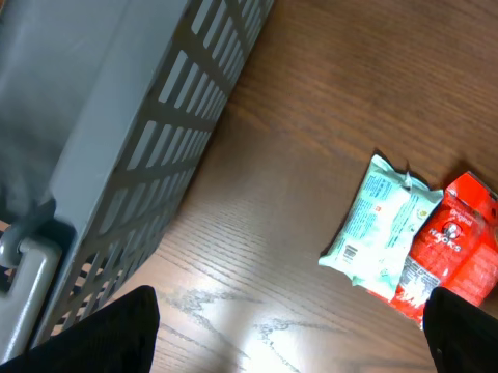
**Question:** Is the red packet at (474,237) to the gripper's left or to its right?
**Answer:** right

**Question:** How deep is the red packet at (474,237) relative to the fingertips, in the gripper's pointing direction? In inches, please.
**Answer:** 8.2 in

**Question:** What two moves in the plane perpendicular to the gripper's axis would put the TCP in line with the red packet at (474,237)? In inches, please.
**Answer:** right: 7.3 in; down: 4.8 in

